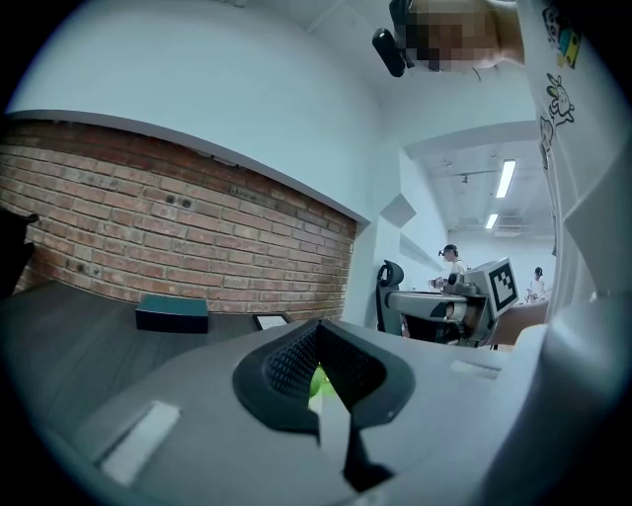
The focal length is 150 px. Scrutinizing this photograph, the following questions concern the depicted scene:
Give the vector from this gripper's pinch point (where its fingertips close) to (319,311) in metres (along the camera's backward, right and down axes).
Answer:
(-0.828, 0.008, 0.352)

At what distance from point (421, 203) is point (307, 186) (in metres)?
2.02

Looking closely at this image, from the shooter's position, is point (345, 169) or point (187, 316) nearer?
point (187, 316)

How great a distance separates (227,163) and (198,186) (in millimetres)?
162

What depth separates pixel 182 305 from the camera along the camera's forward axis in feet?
1.30

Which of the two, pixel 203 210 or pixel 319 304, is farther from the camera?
pixel 319 304

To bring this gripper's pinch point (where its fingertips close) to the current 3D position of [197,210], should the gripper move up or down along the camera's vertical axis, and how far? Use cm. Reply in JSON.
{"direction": "up", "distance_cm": 21.8}

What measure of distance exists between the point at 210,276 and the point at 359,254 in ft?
3.04

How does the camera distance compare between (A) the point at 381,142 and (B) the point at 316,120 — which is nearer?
(B) the point at 316,120

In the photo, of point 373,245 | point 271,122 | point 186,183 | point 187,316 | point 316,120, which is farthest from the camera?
point 373,245

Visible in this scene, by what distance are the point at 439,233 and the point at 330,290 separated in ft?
11.83

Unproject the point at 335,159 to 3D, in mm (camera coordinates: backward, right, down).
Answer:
(-782, 106, -525)

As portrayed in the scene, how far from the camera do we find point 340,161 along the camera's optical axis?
809mm

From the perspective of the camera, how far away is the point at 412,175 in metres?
1.06

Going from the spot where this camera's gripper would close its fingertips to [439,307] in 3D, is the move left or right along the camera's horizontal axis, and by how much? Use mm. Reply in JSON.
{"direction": "right", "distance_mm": 121}

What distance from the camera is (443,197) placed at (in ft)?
8.74

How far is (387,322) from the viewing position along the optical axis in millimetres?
789

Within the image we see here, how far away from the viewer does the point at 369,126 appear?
3.343ft

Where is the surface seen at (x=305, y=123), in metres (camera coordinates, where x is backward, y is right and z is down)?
(-0.641, -0.059, -0.669)

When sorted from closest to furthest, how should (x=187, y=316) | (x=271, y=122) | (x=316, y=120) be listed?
(x=187, y=316)
(x=271, y=122)
(x=316, y=120)

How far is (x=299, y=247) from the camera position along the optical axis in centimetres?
82.5

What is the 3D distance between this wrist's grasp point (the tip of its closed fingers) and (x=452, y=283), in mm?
214

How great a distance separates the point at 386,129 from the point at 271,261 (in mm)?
1514

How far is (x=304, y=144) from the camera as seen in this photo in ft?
2.13

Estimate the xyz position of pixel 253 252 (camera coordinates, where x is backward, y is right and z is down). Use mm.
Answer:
(-666, -298, 11)

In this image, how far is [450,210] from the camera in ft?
10.17

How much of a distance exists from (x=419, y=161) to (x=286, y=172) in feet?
8.33
